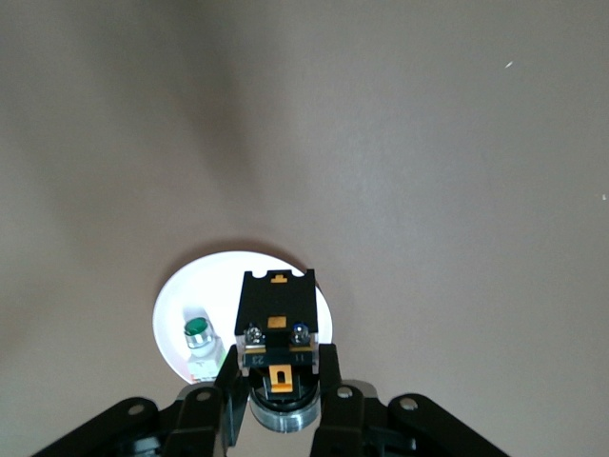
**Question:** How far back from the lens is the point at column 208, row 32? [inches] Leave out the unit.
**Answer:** 11.6

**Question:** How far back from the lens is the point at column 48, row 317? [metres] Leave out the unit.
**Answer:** 0.385

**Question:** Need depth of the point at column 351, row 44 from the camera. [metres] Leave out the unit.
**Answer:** 0.300

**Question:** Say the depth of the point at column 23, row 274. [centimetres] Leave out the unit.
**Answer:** 36.7

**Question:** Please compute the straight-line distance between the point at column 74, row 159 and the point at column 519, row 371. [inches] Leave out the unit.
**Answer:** 20.6

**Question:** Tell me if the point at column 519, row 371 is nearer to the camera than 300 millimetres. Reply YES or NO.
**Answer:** NO.

